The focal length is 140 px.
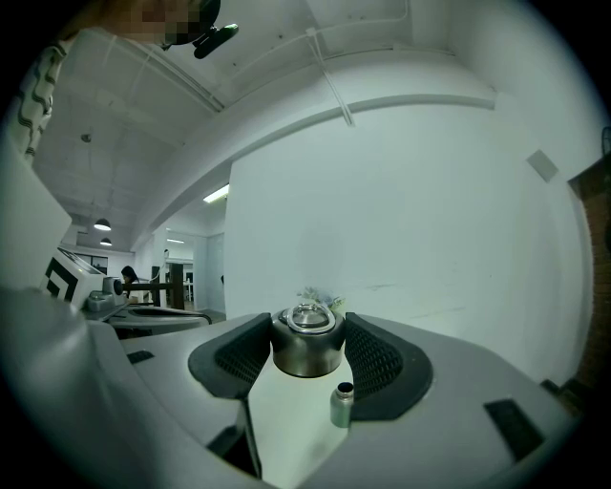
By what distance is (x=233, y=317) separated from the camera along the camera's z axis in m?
0.904

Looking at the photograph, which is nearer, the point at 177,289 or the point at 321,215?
the point at 321,215

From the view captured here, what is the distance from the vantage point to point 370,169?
0.660m

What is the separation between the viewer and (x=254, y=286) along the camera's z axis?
2.793 ft

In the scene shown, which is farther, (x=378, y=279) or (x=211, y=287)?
(x=211, y=287)

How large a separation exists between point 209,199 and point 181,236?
5.473ft

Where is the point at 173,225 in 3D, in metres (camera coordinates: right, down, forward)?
(-3.824, -0.552, 3.262)

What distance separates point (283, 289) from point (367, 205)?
2.020 feet

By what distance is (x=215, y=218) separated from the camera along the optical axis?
400.8cm

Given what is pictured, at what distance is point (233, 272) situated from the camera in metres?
0.945

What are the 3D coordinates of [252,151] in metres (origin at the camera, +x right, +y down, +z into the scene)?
(-0.457, -0.799, 1.060)

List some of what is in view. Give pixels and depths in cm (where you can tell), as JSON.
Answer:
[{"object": "bottle", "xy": [342, 404]}, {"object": "metal lid", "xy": [309, 318], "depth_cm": 8.7}]

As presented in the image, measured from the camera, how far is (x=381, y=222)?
2.012 feet

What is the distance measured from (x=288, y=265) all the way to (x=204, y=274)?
4750 mm

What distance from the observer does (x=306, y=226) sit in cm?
75.9

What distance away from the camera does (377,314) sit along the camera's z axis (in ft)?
1.856

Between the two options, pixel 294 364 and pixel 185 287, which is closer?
pixel 294 364

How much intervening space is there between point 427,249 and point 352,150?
64.6cm
